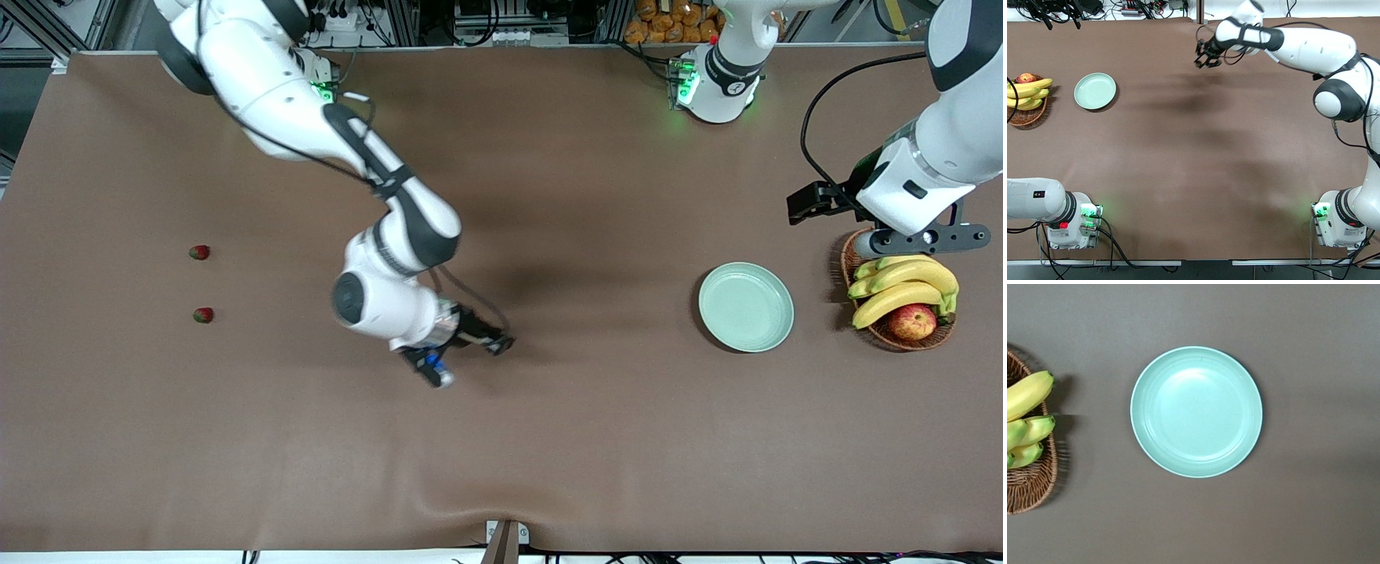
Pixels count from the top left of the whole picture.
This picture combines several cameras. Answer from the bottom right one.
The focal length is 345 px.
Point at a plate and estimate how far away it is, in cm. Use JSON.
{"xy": [1196, 411], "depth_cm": 53.2}
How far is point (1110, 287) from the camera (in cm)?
48.9
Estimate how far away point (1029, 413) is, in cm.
52.1
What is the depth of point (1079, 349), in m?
0.52
